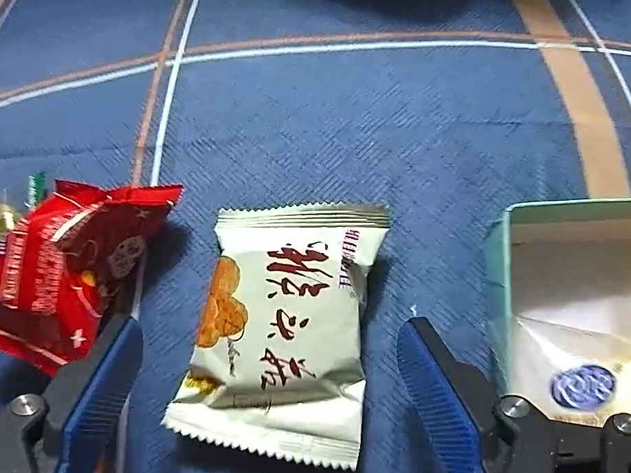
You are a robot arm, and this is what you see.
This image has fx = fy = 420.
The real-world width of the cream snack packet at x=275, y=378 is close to 5.2 cm.
